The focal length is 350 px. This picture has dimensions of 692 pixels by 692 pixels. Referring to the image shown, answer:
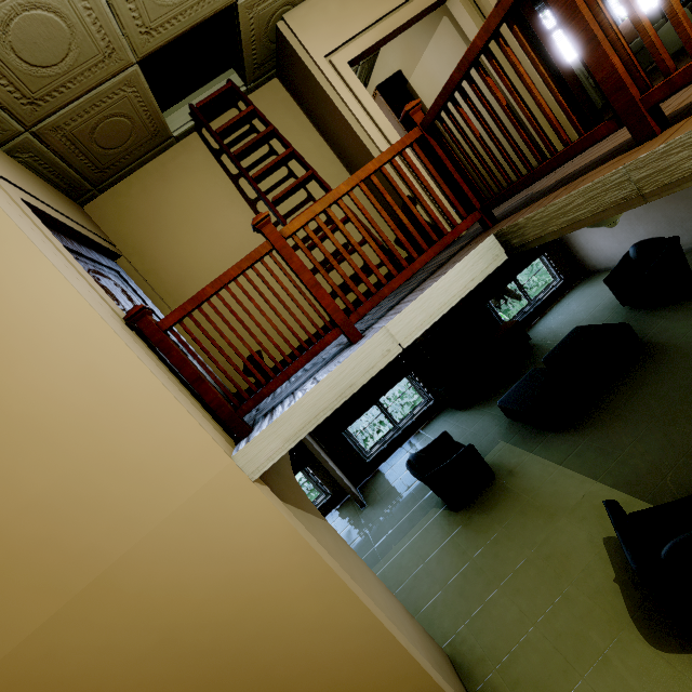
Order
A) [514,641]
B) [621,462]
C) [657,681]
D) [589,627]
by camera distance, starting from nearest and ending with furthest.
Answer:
[657,681]
[589,627]
[514,641]
[621,462]

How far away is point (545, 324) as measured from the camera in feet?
25.0

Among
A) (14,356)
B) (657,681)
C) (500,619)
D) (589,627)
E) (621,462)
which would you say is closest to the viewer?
(14,356)

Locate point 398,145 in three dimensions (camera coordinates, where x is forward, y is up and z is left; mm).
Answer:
(2520, 1461, -382)

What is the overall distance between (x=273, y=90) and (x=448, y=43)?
229 cm

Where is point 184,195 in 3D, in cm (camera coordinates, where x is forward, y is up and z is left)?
(392, 171, 183)

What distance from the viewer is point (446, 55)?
4465 mm

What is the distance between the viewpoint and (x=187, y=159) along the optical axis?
393cm

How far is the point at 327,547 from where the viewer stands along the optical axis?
254 cm

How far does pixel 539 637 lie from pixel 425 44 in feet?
22.1

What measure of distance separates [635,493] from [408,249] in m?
3.35

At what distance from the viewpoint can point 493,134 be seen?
215 cm

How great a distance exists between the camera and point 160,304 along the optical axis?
148 inches

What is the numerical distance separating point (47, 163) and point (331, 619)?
4.21m

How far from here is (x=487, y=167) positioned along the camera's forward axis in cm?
235

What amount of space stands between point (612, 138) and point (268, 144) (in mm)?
3393

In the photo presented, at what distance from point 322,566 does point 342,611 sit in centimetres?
32

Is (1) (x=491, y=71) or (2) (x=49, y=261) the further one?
(1) (x=491, y=71)

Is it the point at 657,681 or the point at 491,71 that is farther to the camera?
the point at 491,71

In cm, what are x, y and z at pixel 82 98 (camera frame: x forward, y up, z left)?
(273, 195, 208)

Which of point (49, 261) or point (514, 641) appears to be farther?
point (514, 641)

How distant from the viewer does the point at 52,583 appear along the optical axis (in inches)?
73.6

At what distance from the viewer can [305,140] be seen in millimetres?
4180
